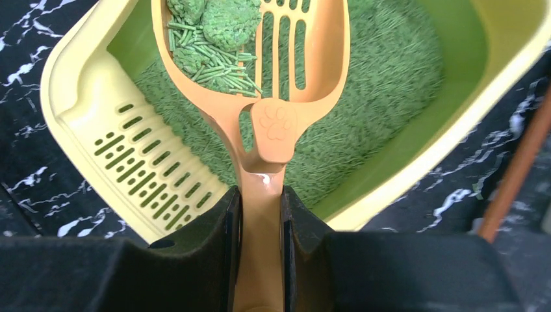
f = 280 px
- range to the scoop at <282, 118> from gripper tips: 5 cm
